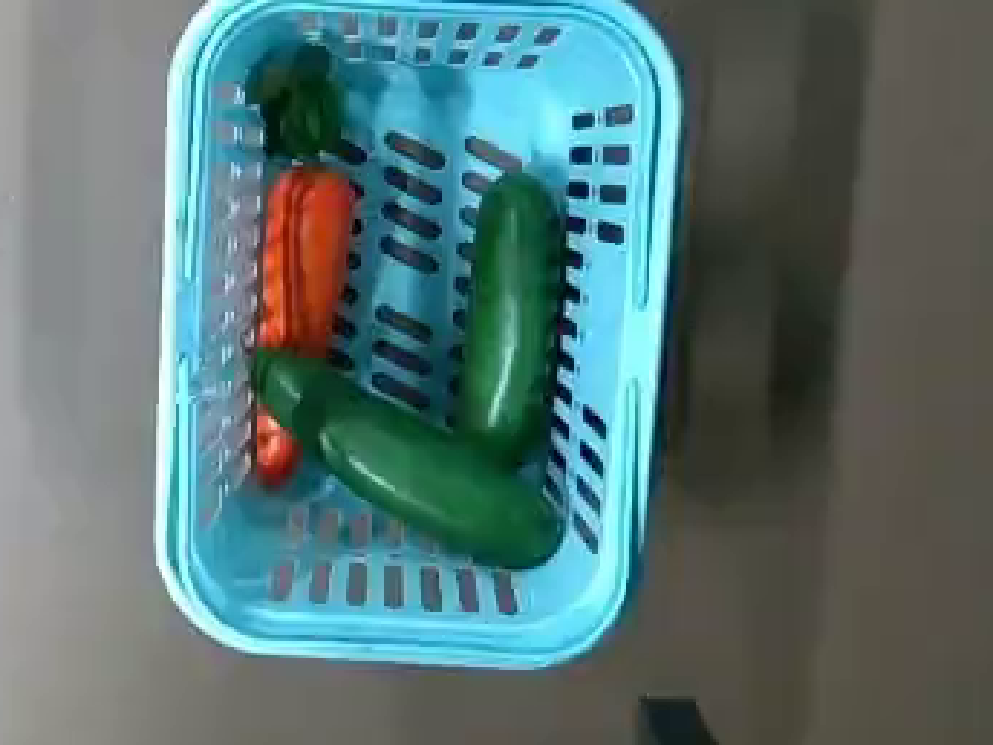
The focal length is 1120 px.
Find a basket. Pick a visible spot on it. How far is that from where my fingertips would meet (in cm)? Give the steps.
Where the fingertips would meet: pixel (314, 708), depth ≈ 15.6 cm
Basket: pixel (471, 79), depth ≈ 57.1 cm
Ahead = object depth - fingertip depth = 57.1 - 15.6 = 41.5 cm
Right of the fingertips ≈ 5.7 cm
Down from the fingertips ≈ -17.6 cm
Total distance = sqrt(ahead^2 + right^2 + down^2) = sqrt(41.5^2 + 5.7^2 + (-17.6)^2) = 45.4 cm
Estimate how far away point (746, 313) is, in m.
0.59
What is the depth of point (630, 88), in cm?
44.9
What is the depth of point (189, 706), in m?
0.63
